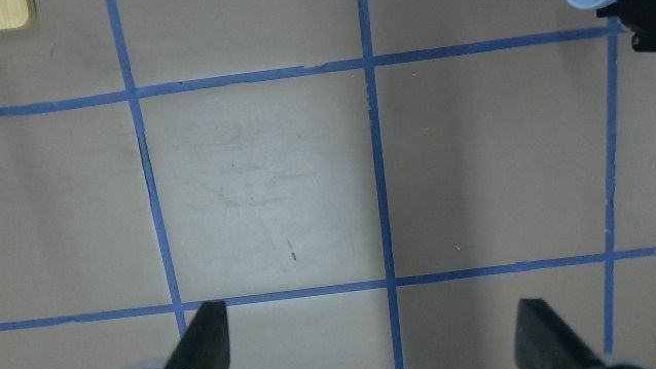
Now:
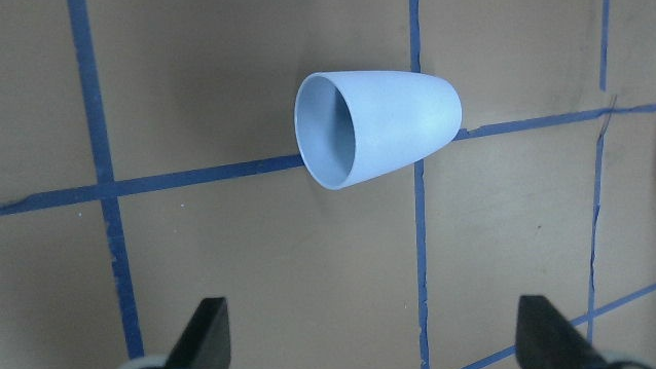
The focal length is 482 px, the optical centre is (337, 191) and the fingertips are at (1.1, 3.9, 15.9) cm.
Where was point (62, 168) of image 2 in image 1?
[343, 46]
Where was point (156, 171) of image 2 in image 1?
[401, 49]
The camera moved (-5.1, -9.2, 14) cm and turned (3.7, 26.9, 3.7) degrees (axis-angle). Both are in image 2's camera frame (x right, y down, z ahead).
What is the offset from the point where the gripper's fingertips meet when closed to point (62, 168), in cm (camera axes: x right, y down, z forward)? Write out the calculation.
In image 1: (343, 46)
Lens distortion: small
With the camera's turn undone = (343, 46) rotated by (-3.7, -26.9, -3.7) degrees = (92, 73)
Parallax in y = 73 - 168 = -95 px
Pixels from centre = 73 - 191 = -118 px
Depth = (focal length × move down - pixels from centre × move ahead) / parallax = (482 × (-9.2) - (-118) × 14) / (-95) = (-4434.4 - (-1652)) / (-95) = -2782.4 / (-95) = 29.3 cm
Right of the camera = (x - centre x) × depth / focal length = (62 - 337) × 29.3 / 482 = -16.7 cm
Down from the camera = (y - centre y) × depth / focal length = (168 - 191) × 29.3 / 482 = -1.4 cm
From the fingertips = (right, down, depth) - fingertips = (-16.7, -1.4, 29.3) - (1.1, 3.9, 15.9) = (-17.8, -5.3, 13.4) cm
Is that point where the fingertips would close? no
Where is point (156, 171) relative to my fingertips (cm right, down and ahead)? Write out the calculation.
In image 1: (401, 49)
Lens distortion: small
With the camera's turn undone = (401, 49) rotated by (-3.7, -26.9, -3.7) degrees = (160, 80)
Parallax in y = 80 - 171 = -91 px
Pixels from centre = 80 - 191 = -111 px
Depth = (focal length × move down - pixels from centre × move ahead) / parallax = (482 × (-9.2) - (-111) × 14) / (-91) = (-4434.4 - (-1554)) / (-91) = -2880.4 / (-91) = 31.7 cm
Right of the camera = (x - centre x) × depth / focal length = (156 - 337) × 31.7 / 482 = -11.9 cm
Down from the camera = (y - centre y) × depth / focal length = (171 - 191) × 31.7 / 482 = -1.3 cm
From the fingertips = (right, down, depth) - fingertips = (-11.9, -1.3, 31.7) - (1.1, 3.9, 15.9) = (-13.0, -5.2, 15.8) cm
Is that point where the fingertips would close? no
